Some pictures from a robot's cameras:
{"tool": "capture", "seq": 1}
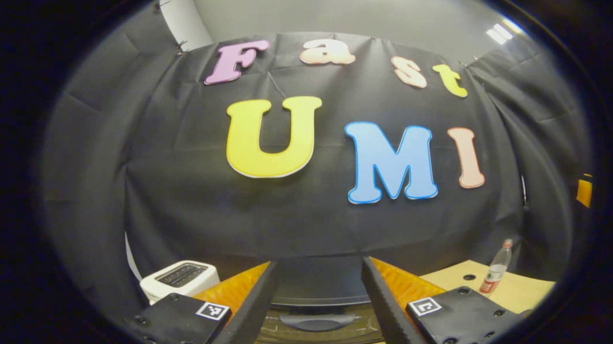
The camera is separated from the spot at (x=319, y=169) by 59.4 cm.
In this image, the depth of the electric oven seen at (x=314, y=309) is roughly 21.7 cm.
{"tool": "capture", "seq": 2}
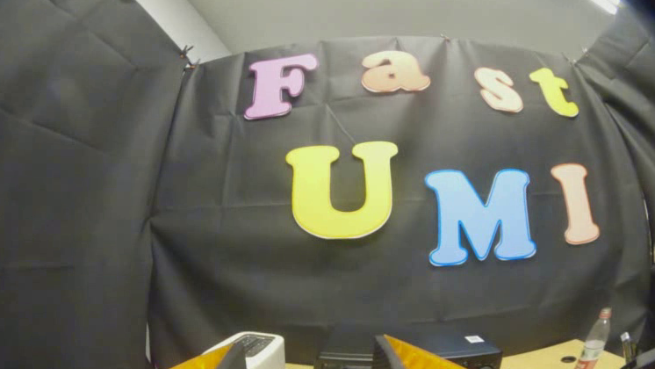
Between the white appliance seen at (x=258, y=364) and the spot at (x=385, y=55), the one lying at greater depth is the spot at (x=385, y=55).
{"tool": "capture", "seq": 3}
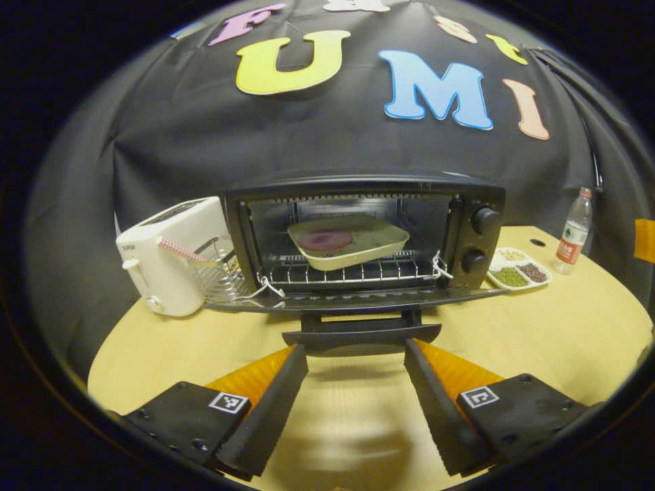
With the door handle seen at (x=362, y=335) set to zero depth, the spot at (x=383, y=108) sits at 31.0 cm.
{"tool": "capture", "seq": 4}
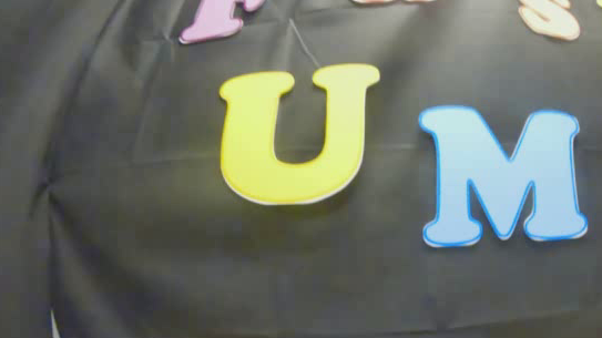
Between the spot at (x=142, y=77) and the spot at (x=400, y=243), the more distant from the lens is the spot at (x=142, y=77).
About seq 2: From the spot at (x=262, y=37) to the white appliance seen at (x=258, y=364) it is 300.6 cm.
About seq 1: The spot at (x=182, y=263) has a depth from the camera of 37.9 cm.
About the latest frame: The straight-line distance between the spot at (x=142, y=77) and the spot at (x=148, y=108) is 12.9 cm.
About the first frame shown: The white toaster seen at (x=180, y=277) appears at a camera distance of 30.4 cm.
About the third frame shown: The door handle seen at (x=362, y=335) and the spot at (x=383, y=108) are 58.7 cm apart.
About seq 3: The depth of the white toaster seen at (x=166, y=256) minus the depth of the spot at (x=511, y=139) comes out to -16.2 cm.
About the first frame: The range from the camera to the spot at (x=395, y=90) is 67.1 cm.
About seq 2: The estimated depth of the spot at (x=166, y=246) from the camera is 86.2 cm.
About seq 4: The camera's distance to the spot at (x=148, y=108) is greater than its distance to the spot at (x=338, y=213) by 17.4 cm.
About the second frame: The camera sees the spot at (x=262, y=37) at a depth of 248.3 cm.
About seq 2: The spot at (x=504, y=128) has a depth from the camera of 85.1 cm.
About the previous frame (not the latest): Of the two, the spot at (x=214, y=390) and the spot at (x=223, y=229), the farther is the spot at (x=223, y=229).
